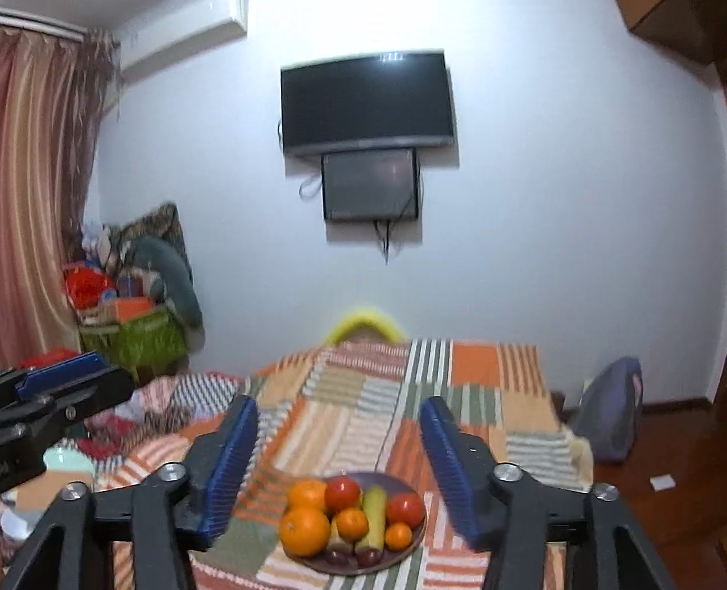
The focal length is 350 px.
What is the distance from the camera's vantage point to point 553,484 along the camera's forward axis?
16.99 inches

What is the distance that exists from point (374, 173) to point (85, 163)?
1.77 metres

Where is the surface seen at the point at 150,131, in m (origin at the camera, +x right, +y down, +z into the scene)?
(-1.190, -0.968, 1.589)

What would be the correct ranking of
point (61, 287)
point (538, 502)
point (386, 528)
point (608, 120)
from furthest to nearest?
1. point (61, 287)
2. point (608, 120)
3. point (386, 528)
4. point (538, 502)

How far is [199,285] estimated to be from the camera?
1701 millimetres

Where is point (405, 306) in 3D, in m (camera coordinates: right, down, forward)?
(0.183, 0.050, 1.535)

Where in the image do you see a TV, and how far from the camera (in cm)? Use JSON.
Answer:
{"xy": [367, 101], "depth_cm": 130.9}

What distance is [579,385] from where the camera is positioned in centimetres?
144.6

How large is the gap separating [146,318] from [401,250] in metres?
1.23

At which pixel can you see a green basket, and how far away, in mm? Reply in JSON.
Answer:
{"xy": [141, 333], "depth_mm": 1408}

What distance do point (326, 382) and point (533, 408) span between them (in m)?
0.45

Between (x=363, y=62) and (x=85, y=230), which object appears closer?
(x=363, y=62)

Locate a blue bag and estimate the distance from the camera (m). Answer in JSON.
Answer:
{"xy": [608, 407], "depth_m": 1.174}

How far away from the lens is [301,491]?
0.40m

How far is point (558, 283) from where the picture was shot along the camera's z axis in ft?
4.54

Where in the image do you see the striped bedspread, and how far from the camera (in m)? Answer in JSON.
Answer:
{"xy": [461, 386], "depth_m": 0.720}

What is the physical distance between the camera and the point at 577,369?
143.5 centimetres

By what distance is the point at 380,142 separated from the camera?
1332 millimetres

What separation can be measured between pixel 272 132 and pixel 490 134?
0.97 meters

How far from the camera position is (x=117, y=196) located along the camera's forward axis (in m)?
1.71

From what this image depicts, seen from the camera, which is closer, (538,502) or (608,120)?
(538,502)
